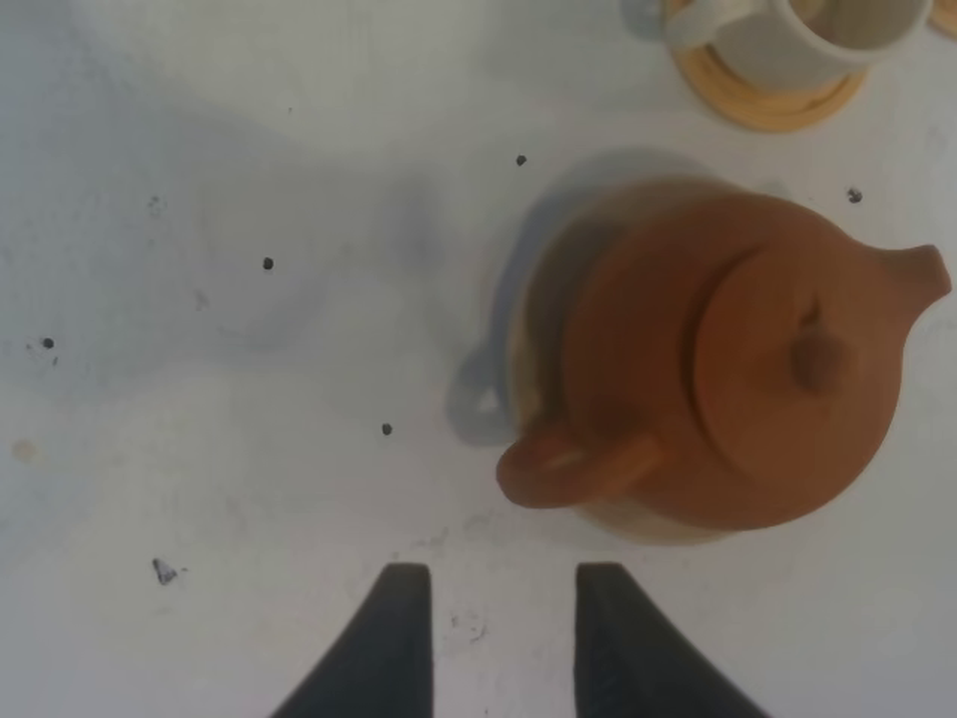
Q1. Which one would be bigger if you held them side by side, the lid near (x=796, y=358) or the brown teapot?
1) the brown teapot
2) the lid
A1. 1

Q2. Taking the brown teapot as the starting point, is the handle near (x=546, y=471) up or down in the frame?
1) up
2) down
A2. 2

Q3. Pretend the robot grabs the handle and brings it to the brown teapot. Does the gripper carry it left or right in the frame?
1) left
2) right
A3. 2

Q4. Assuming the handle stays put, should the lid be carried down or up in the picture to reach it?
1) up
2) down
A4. 2

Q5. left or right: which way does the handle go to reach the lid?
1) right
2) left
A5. 1

